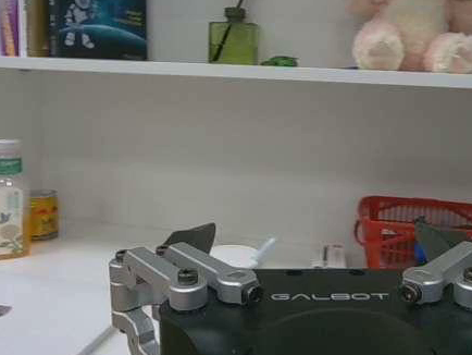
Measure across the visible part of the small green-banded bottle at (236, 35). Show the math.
Real size: about 9.4 cm
Edge pixels: (209, 35), (258, 35)
Apparent size = 258 - 209 = 49 px
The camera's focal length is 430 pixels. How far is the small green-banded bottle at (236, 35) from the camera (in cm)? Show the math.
Depth = focal length * real size / apparent size = 430 * 9.4 / 49 = 82.5 cm
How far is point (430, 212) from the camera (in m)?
0.807
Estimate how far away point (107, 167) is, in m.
0.920
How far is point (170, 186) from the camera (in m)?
0.901
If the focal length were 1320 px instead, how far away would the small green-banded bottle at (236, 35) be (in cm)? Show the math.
Depth = focal length * real size / apparent size = 1320 * 9.4 / 49 = 253.2 cm
